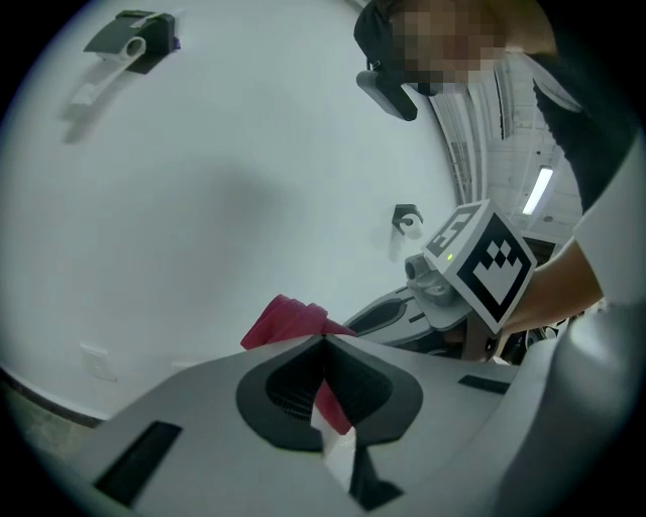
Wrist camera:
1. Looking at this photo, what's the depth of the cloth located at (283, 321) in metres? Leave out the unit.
0.132
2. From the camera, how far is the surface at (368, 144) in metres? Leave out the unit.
0.496
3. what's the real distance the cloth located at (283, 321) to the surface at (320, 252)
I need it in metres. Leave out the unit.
0.318
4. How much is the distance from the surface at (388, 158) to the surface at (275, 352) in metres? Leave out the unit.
0.792
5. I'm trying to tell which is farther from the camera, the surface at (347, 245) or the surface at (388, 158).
surface at (388, 158)
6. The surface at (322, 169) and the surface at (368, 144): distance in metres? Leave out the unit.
0.280
